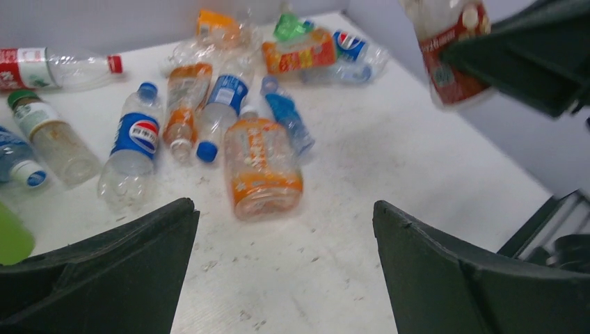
Swiping on a touchscreen showing this image from the cap at (27, 173) straight over to the blue bottle at (281, 104), would the swipe go right or left?
right
Rotate the picture 270 degrees clockwise. Does the blue bottle at (281, 104) end up above or below the cap at (27, 173)?
above
